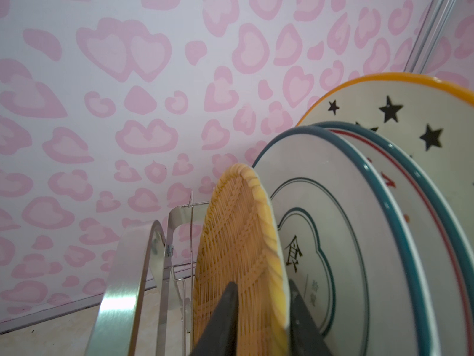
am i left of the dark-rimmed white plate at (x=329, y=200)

Yes

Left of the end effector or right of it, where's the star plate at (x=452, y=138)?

Right

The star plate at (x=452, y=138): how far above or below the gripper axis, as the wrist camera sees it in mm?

63 mm up

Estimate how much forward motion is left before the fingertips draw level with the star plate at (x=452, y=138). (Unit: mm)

27 mm

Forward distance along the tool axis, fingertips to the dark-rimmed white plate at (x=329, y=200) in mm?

33 mm

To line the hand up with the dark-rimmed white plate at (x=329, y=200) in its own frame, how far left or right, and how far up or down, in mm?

40 mm right / 27 mm up

